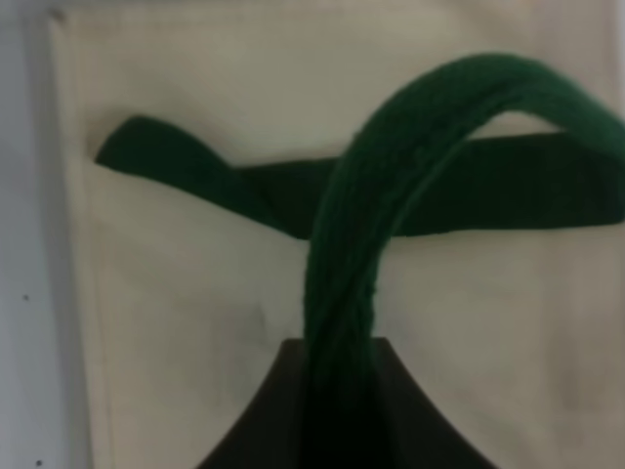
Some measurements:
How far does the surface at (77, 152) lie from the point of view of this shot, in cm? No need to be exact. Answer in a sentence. The distance from the camera to the surface at (77, 152) is 32 centimetres.
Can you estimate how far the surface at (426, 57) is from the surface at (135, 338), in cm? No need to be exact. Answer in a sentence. As the crow flies, the surface at (135, 338) to the surface at (426, 57) is 22 centimetres.
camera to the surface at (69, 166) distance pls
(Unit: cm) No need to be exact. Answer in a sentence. Looking through the camera, the surface at (69, 166) is about 32 centimetres away.
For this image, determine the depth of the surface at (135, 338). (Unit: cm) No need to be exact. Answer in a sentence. Relative to the camera, the surface at (135, 338) sits at a depth of 32 centimetres.
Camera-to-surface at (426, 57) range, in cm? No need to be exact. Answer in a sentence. Relative to the camera, the surface at (426, 57) sits at a depth of 32 centimetres.
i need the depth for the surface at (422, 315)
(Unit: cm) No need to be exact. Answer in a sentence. The distance from the camera to the surface at (422, 315) is 33 centimetres.
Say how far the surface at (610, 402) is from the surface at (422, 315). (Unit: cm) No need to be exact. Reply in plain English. Straight-line distance, the surface at (610, 402) to the surface at (422, 315): 12 centimetres.
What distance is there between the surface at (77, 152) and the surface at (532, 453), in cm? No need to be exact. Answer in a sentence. The segment joining the surface at (77, 152) and the surface at (532, 453) has a length of 30 centimetres.
